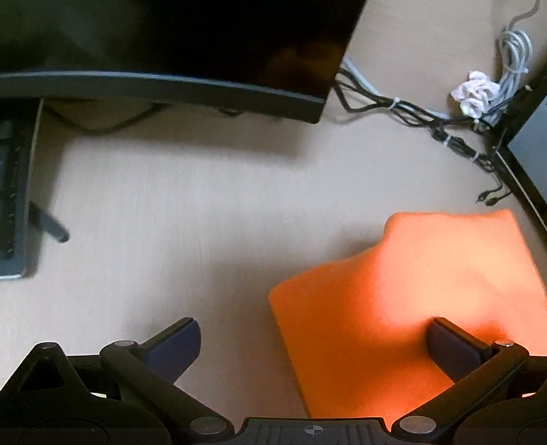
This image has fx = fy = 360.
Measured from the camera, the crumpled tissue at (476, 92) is 424 millimeters away.
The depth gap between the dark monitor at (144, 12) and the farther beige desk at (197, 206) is 115 millimeters.
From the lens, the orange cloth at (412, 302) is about 125 millimeters away.
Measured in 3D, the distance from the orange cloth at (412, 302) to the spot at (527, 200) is 426 millimeters.
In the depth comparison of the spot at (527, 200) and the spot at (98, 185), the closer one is the spot at (98, 185).
